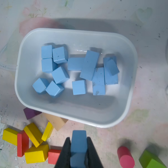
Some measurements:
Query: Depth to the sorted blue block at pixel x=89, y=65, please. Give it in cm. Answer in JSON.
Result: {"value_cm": 21.6}
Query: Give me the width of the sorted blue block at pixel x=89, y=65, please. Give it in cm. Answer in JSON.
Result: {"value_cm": 3.1}
